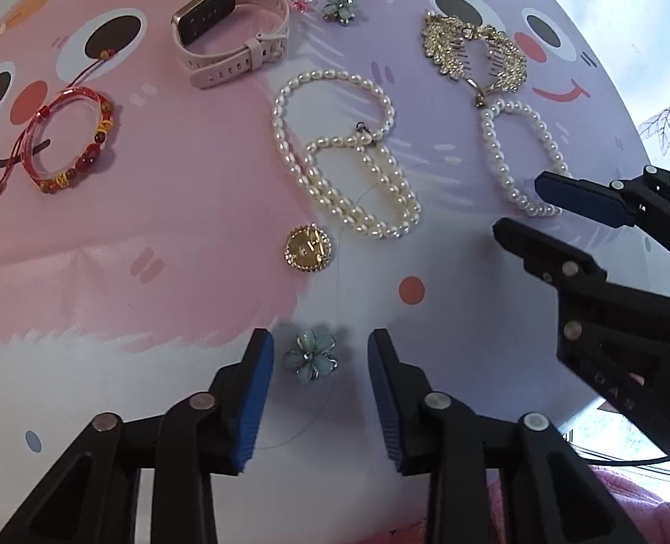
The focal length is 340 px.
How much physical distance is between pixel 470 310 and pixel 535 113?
14.1 centimetres

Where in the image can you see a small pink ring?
(301, 3)

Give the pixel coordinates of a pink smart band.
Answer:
(231,34)

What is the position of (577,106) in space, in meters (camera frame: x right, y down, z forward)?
(0.200, -0.128, 0.194)

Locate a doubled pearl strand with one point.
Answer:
[347, 159]

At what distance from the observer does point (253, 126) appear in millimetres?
147

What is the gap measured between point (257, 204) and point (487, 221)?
0.380ft

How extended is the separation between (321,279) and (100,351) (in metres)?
0.109

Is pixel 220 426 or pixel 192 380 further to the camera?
pixel 192 380

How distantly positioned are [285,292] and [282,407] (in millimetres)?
50

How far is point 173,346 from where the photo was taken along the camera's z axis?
13.0 cm

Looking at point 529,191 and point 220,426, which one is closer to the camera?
point 220,426

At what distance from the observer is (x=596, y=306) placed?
0.095 m

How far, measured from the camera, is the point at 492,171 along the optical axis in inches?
6.55

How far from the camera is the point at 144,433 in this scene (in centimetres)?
6.8

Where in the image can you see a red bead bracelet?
(68, 145)

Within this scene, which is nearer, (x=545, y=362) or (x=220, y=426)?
(x=220, y=426)

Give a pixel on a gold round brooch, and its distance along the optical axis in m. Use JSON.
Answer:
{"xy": [308, 249], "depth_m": 0.142}

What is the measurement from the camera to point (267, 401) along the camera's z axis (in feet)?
0.440

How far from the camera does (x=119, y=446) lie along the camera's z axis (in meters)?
0.059

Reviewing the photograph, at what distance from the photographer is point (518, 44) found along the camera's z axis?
0.627 ft

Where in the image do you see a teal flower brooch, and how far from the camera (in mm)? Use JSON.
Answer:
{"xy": [312, 356], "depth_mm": 139}

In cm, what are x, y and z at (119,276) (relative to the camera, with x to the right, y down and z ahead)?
(-9.6, 0.4, 12.9)
